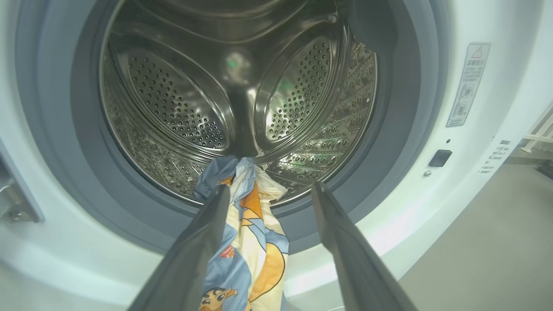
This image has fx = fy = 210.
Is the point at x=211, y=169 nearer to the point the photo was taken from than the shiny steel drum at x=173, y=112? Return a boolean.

true

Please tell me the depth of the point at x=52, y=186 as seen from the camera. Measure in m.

0.152 metres

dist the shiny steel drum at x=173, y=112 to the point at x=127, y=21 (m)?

0.193 metres

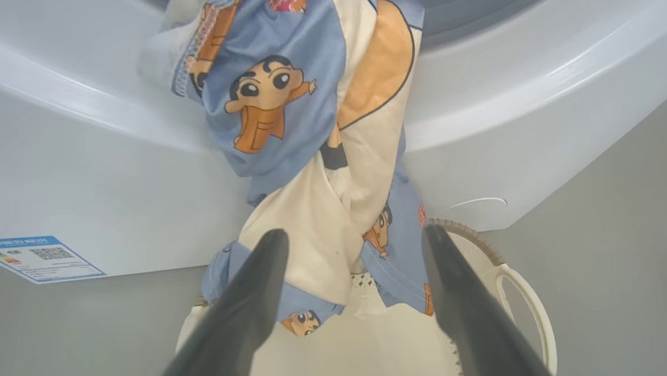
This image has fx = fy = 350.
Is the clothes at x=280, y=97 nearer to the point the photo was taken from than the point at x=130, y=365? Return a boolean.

true

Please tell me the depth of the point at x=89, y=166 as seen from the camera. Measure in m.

0.235 metres

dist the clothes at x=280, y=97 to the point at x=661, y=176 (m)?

0.832 metres

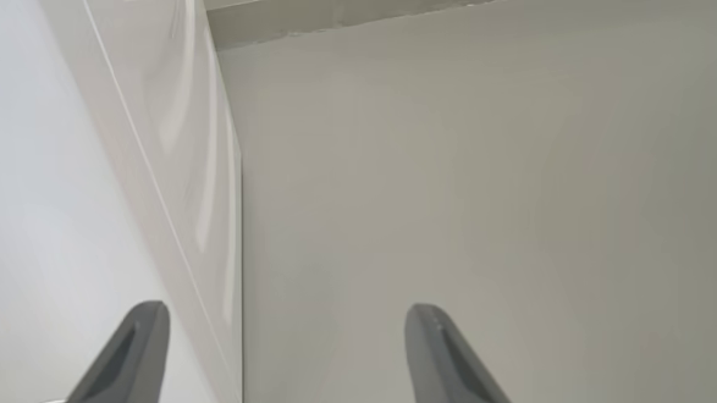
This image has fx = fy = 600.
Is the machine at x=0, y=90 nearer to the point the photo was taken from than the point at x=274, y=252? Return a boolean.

true

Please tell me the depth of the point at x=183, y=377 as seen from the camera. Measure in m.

0.381 metres

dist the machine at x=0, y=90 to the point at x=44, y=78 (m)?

0.020 metres

